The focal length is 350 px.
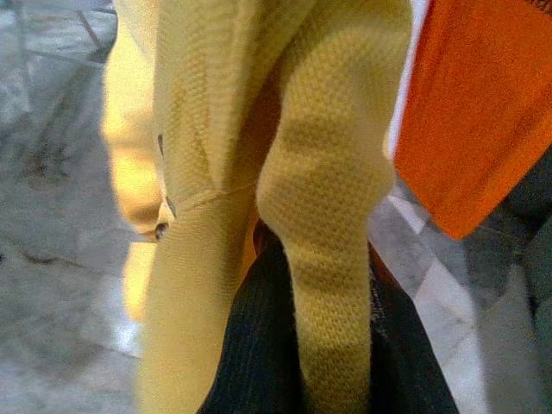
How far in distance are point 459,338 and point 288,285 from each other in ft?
2.736

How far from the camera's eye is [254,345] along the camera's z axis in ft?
0.188

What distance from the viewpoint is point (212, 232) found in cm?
9.1

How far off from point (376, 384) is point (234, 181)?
0.161 feet

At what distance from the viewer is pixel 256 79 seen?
2.37 inches

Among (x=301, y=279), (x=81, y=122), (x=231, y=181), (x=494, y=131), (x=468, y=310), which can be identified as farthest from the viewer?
(x=81, y=122)

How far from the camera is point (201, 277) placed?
0.098 m

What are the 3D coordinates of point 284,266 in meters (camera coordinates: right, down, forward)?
(0.002, 0.013, 0.072)

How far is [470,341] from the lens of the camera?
74.7 cm

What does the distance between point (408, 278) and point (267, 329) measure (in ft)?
2.755

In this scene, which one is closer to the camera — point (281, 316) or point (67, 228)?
point (281, 316)

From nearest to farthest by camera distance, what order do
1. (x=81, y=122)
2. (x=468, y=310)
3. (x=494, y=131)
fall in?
(x=494, y=131)
(x=468, y=310)
(x=81, y=122)

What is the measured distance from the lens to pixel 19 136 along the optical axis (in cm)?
104.8

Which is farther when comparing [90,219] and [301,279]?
[90,219]

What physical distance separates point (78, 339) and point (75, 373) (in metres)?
0.069

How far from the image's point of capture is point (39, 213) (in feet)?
2.962

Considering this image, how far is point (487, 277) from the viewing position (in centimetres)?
83.3

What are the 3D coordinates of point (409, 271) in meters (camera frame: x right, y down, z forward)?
(0.320, 0.162, 0.832)

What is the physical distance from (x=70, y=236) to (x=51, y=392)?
357 mm

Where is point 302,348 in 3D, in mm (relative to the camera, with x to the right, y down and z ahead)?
(5, 25, 59)

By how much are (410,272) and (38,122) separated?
1.176 m

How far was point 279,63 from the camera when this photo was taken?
0.191 feet

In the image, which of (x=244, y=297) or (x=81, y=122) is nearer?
(x=244, y=297)
